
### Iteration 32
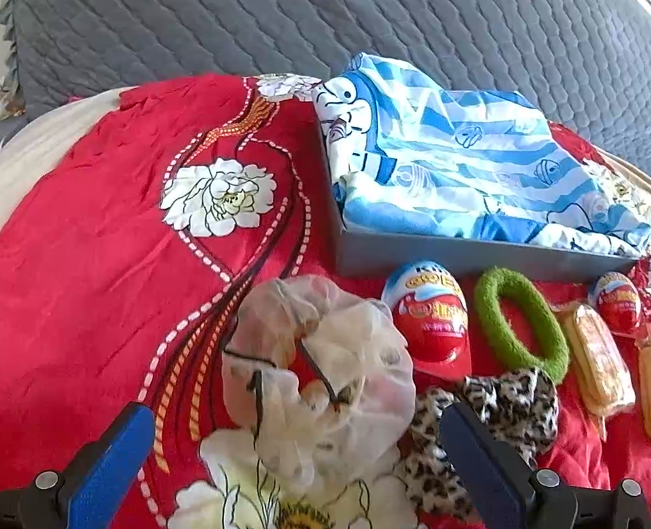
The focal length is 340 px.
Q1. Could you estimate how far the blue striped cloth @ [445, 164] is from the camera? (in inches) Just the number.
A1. 13

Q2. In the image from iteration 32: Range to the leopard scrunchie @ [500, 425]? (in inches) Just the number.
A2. 6

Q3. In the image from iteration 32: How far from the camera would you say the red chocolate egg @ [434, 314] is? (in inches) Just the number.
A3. 6


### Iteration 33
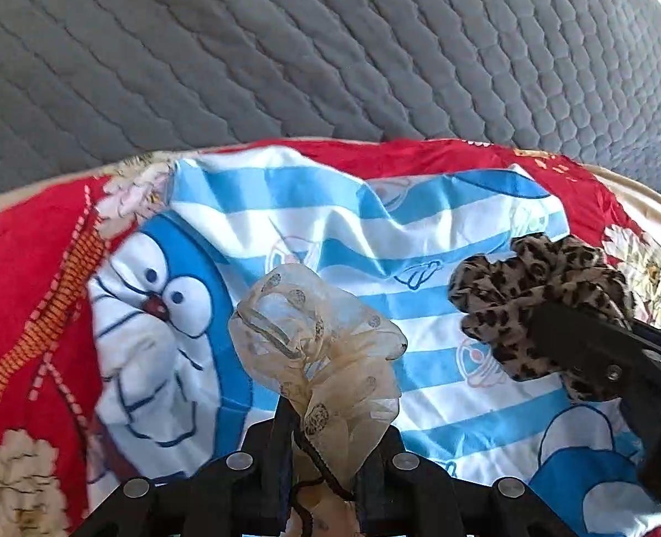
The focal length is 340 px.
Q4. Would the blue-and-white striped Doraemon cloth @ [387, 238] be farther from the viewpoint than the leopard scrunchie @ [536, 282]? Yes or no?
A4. yes

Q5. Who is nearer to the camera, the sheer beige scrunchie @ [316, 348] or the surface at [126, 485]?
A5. surface at [126, 485]

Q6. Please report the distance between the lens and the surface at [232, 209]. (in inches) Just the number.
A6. 6


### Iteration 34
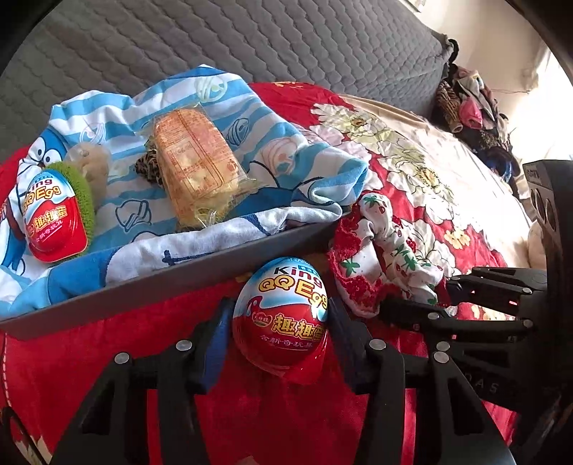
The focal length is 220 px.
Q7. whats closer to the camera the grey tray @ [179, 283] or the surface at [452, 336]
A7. surface at [452, 336]

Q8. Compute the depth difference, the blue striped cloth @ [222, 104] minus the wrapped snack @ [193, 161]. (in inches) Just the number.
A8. 4

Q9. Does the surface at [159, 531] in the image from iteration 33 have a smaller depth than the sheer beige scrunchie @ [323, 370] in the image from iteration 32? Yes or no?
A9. yes

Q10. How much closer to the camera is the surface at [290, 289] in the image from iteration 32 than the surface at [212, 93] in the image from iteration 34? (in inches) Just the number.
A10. 1

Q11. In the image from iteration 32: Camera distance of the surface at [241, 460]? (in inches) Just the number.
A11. 5

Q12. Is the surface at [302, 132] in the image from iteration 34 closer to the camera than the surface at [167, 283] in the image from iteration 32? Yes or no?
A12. no

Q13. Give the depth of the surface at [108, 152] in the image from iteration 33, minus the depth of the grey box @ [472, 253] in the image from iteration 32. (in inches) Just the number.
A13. 5

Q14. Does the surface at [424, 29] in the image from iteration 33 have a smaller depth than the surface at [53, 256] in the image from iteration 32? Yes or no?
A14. no

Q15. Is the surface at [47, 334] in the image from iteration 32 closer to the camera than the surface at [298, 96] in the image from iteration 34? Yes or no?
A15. yes

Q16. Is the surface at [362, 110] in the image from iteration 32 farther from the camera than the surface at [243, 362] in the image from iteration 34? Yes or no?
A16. yes

